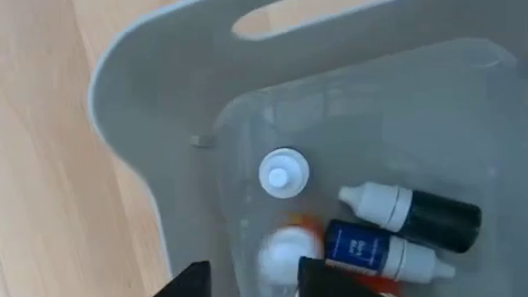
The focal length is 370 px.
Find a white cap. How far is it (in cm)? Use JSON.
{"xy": [285, 165], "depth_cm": 12.7}
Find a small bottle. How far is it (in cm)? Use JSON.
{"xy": [436, 221], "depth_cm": 13.0}
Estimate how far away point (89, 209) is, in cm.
19.7
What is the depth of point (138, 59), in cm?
10.2
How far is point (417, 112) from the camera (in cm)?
14.2
